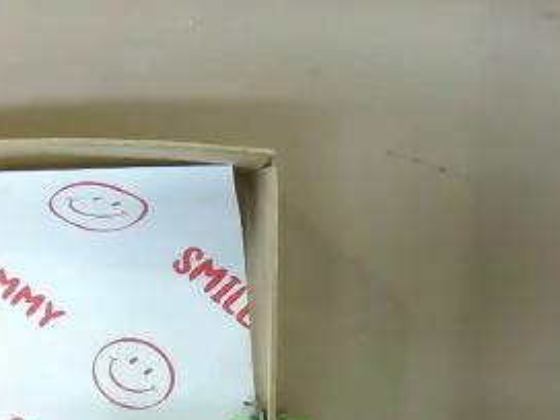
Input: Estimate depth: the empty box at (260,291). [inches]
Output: Around 5.7 in.
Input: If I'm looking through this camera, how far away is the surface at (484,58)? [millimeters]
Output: The depth is 132 mm.
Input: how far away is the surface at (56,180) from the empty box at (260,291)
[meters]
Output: That's roughly 0.045 m.
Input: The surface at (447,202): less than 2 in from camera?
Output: no
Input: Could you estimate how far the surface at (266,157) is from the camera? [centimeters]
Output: Around 13.4 cm.
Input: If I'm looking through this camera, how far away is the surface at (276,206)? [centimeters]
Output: The depth is 13.7 cm.
